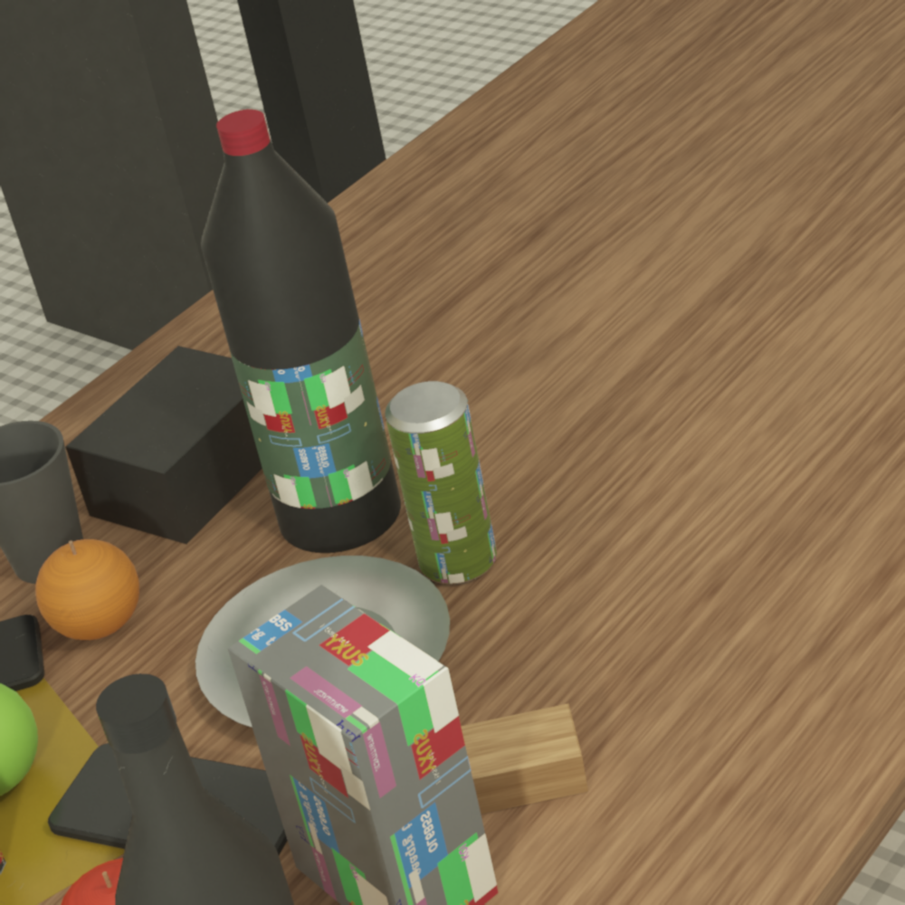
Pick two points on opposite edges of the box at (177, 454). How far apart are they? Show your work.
True span ≈ 11.3 cm
Opposite edges: (123, 394), (223, 506)
Apparent span = sqrt((223 - 123)^2 + (506 - 394)^2) = 150 px
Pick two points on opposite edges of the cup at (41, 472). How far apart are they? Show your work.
True span ≈ 10.1 cm
Opposite edges: (41, 422), (41, 566)
Apparent span = 566 - 422 = 144 px
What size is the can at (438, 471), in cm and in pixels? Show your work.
True span ≈ 13.9 cm
Opposite edges: (421, 383), (461, 583)
Apparent span = sqrt((461 - 421)^2 + (583 - 383)^2) = 204 px
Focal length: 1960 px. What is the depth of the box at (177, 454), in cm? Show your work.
Depth = focal length * true span / apparent span = 1960 * 11.3 / 150 = 147.7 cm
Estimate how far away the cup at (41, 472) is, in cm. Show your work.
Depth = focal length * true span / apparent span = 1960 * 10.1 / 144 = 137.5 cm
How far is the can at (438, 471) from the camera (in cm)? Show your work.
Depth = focal length * true span / apparent span = 1960 * 13.9 / 204 = 133.5 cm
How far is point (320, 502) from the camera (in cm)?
132.6
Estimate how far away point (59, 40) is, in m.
2.636
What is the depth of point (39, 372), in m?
2.974
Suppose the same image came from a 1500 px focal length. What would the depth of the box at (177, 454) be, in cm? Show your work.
Depth = focal length * true span / apparent span = 1500 * 11.3 / 150 = 113.0 cm
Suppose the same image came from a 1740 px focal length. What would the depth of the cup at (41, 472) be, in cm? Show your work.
Depth = focal length * true span / apparent span = 1740 * 10.1 / 144 = 122.0 cm
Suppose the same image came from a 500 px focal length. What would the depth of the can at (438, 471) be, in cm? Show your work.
Depth = focal length * true span / apparent span = 500 * 13.9 / 204 = 34.1 cm
